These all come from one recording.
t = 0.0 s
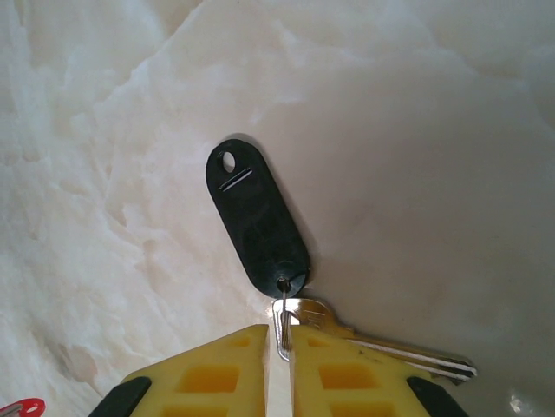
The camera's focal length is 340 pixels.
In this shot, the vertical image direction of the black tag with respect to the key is up.
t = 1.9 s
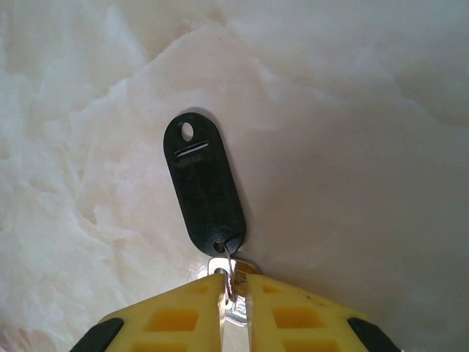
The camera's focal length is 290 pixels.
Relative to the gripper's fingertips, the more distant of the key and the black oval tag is the black oval tag.
